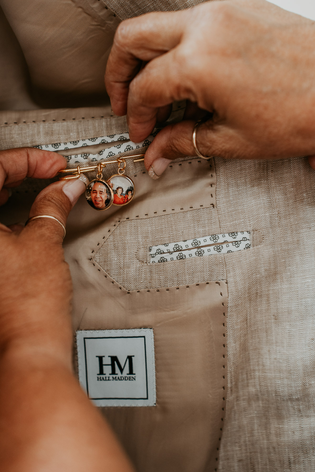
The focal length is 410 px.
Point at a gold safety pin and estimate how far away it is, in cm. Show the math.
Position in the image: (92, 168)
Endpoints: (59, 177), (144, 155)
Size in pixels = √((144 − 59)² + (177 − 155)²) = 88 px
Real size ≈ 5.2 cm
Depth = focal length × real size ÷ size in pixels = 410 × 5.2 ÷ 88 = 24.2 cm
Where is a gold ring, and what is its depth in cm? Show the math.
Position in the image: (194, 139)
Endpoints: (196, 121), (201, 158)
Size in pixels = √((201 − 196)² + (158 − 121)²) = 37 px
Real size ≈ 1.9 cm
Depth = focal length × real size ÷ size in pixels = 410 × 1.9 ÷ 37 = 21.1 cm
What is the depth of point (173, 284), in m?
0.232
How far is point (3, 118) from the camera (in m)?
0.245
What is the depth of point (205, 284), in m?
0.230
